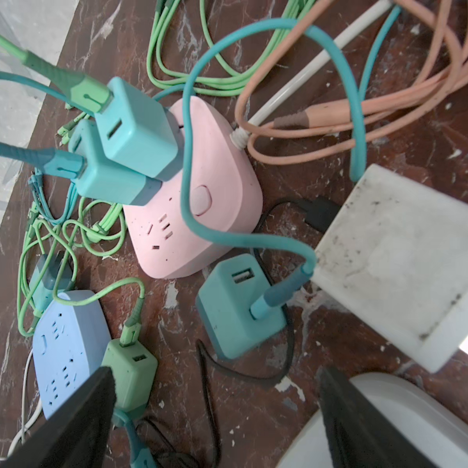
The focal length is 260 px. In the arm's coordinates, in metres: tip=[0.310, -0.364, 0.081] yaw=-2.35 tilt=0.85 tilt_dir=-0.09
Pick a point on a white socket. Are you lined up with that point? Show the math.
White socket: at (429, 427)
Going straight down, the gripper lands at: (286, 344)
Error right in the picture ~ 0.061 m
Error up in the picture ~ -0.012 m
Picture right, in the arm's axes = (cos(yaw), sin(yaw)) = (cos(-2.35), sin(-2.35)) = (-0.703, -0.711)
Picture up, in the arm's axes = (-sin(yaw), cos(yaw)) = (0.711, -0.703)
Move = error right * picture right + error up * picture up = 0.061 * (-0.703, -0.711) + (-0.012) * (0.711, -0.703) = (-0.051, -0.035) m
Target = tip + move = (0.310, -0.364) + (-0.051, -0.035) = (0.259, -0.399) m
Distance to move = sqrt((-0.051)**2 + (-0.035)**2) = 0.062 m
Lined up (within 0.02 m)? 0.062 >= 0.02, so no
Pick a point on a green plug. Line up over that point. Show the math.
Green plug: at (130, 373)
Going straight down, the gripper lands at: (286, 344)
Error right in the picture ~ -0.111 m
Error up in the picture ~ -0.028 m
Picture right, in the arm's axes = (cos(yaw), sin(yaw)) = (cos(-2.35), sin(-2.35)) = (-0.703, -0.711)
Picture up, in the arm's axes = (-sin(yaw), cos(yaw)) = (0.711, -0.703)
Move = error right * picture right + error up * picture up = -0.111 * (-0.703, -0.711) + (-0.028) * (0.711, -0.703) = (0.058, 0.099) m
Target = tip + move = (0.310, -0.364) + (0.058, 0.099) = (0.368, -0.265) m
Distance to move = sqrt(0.058**2 + 0.099**2) = 0.115 m
Lined up to begin with (within 0.02 m)? 0.115 >= 0.02, so no
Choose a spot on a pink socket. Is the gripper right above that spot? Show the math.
Pink socket: at (225, 162)
Going straight down, the gripper lands at: (286, 344)
Error right in the picture ~ -0.021 m
Error up in the picture ~ 0.096 m
Picture right, in the arm's axes = (cos(yaw), sin(yaw)) = (cos(-2.35), sin(-2.35)) = (-0.703, -0.711)
Picture up, in the arm's axes = (-sin(yaw), cos(yaw)) = (0.711, -0.703)
Move = error right * picture right + error up * picture up = -0.021 * (-0.703, -0.711) + 0.096 * (0.711, -0.703) = (0.083, -0.053) m
Target = tip + move = (0.310, -0.364) + (0.083, -0.053) = (0.393, -0.417) m
Distance to move = sqrt(0.083**2 + (-0.053)**2) = 0.098 m
Lined up (within 0.02 m)? 0.098 >= 0.02, so no
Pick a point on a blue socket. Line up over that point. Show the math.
Blue socket: at (69, 348)
Going straight down, the gripper lands at: (286, 344)
Error right in the picture ~ -0.192 m
Error up in the picture ~ -0.022 m
Picture right, in the arm's axes = (cos(yaw), sin(yaw)) = (cos(-2.35), sin(-2.35)) = (-0.703, -0.711)
Picture up, in the arm's axes = (-sin(yaw), cos(yaw)) = (0.711, -0.703)
Move = error right * picture right + error up * picture up = -0.192 * (-0.703, -0.711) + (-0.022) * (0.711, -0.703) = (0.119, 0.152) m
Target = tip + move = (0.310, -0.364) + (0.119, 0.152) = (0.429, -0.212) m
Distance to move = sqrt(0.119**2 + 0.152**2) = 0.193 m
Lined up to begin with (within 0.02 m)? 0.193 >= 0.02, so no
